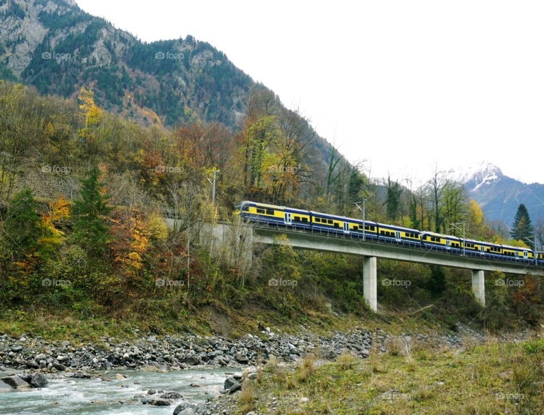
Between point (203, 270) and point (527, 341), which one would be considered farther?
point (203, 270)

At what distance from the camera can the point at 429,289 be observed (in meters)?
52.7

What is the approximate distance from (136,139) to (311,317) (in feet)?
84.4

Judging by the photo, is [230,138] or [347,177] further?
[347,177]

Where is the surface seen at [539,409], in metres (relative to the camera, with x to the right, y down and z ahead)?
(4.40, 3.32, 7.22)

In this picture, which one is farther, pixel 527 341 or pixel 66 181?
pixel 66 181

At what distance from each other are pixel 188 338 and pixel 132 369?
567 cm

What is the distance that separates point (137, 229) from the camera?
1141 inches

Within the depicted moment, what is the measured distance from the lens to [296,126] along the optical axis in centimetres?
4981

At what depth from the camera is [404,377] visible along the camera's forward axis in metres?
10.5

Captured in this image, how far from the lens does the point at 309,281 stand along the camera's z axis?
4050cm

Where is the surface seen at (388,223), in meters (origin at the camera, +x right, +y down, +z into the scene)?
(15.70, 2.10, 59.12)

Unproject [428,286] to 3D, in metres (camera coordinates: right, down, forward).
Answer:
(18.88, 9.46, 52.84)

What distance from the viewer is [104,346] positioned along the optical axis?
66.2 feet

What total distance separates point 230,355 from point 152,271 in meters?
8.44

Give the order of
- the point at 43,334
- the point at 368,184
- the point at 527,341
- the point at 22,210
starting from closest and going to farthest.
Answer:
the point at 527,341, the point at 43,334, the point at 22,210, the point at 368,184

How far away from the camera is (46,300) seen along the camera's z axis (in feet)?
75.4

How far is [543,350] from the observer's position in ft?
32.4

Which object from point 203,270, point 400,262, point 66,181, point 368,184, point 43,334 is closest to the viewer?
point 43,334

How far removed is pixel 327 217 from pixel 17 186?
25.5 meters

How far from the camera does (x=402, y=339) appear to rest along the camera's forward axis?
16.5 meters

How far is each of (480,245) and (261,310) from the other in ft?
114

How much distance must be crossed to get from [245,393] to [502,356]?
20.7 feet
